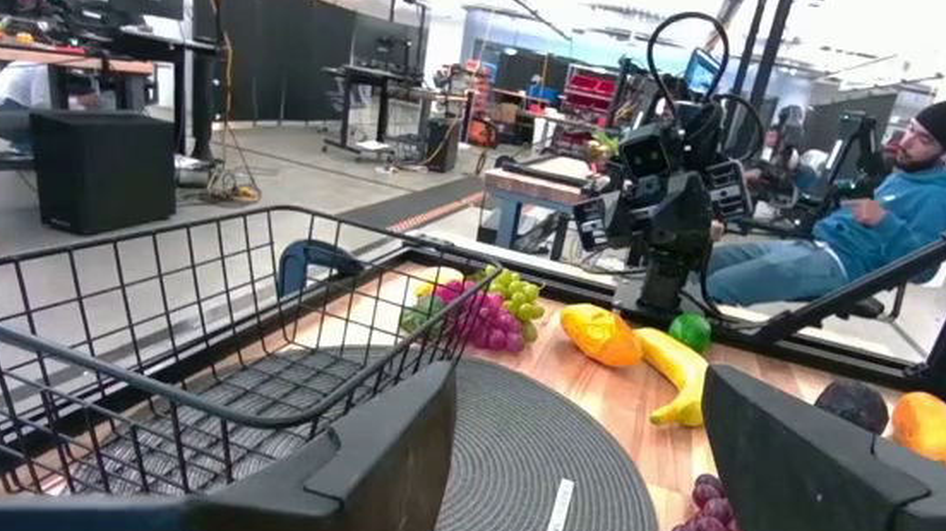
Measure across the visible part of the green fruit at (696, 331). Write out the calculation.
Real size ≈ 4.8 cm
Endpoints: (674, 321), (711, 339)
Size in the image = √((711 − 674)² + (339 − 321)²) = 41 px
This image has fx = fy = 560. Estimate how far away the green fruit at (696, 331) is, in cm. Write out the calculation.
Distance from the camera = focal length × real size / size in the image = 560 × 4.8 / 41 = 65.6 cm
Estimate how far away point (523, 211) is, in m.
1.957
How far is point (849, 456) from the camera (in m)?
0.069
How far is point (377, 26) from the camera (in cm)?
481.3
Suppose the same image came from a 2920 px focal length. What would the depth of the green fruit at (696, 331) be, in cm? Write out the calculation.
Distance from the camera = focal length × real size / size in the image = 2920 × 4.8 / 41 = 341.9 cm
